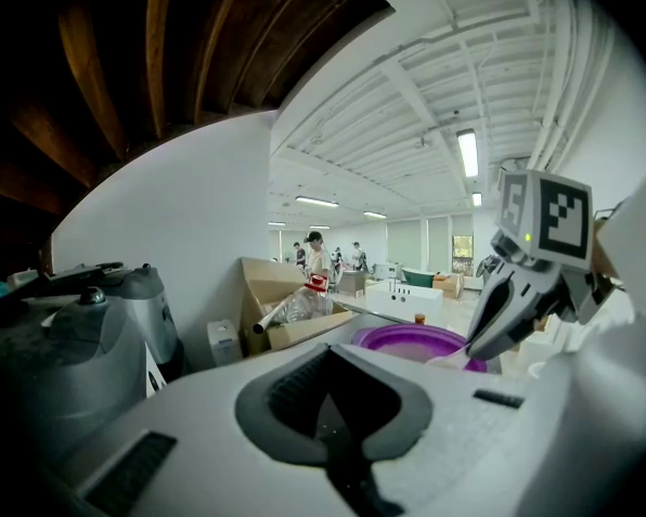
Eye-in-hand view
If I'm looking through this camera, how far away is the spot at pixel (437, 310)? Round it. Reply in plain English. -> The spot at pixel (437, 310) is at a depth of 2.5 metres.
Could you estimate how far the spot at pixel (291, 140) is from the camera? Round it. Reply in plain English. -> The picture puts the spot at pixel (291, 140) at a depth of 1.5 metres.
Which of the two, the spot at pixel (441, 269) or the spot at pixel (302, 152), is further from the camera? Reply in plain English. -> Of the two, the spot at pixel (441, 269) and the spot at pixel (302, 152), the farther is the spot at pixel (441, 269).
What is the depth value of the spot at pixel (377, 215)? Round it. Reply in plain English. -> Seen from the camera, the spot at pixel (377, 215) lies at a depth of 4.9 metres.
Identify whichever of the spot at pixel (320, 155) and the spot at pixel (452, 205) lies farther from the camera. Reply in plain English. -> When the spot at pixel (320, 155) and the spot at pixel (452, 205) are compared by camera distance, the farther is the spot at pixel (452, 205).
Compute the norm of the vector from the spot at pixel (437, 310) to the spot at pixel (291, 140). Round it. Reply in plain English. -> The estimated distance from the spot at pixel (291, 140) to the spot at pixel (437, 310) is 3.4 metres.
